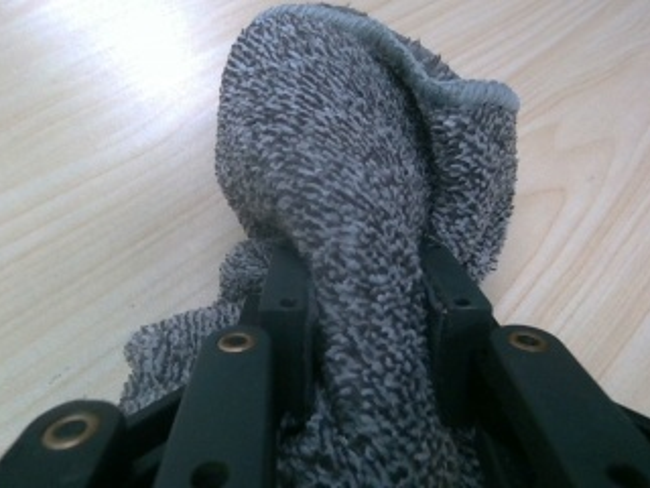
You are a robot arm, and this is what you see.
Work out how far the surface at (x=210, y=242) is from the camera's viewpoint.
15.5 centimeters.
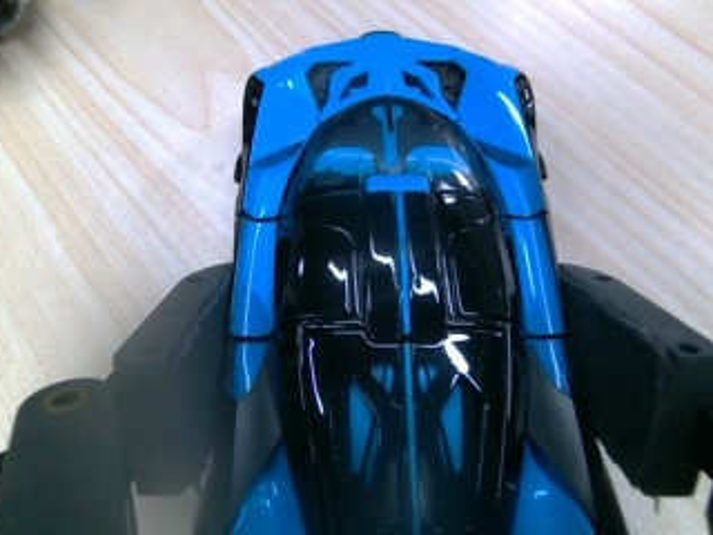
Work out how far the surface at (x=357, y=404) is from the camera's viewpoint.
6.9 centimeters.
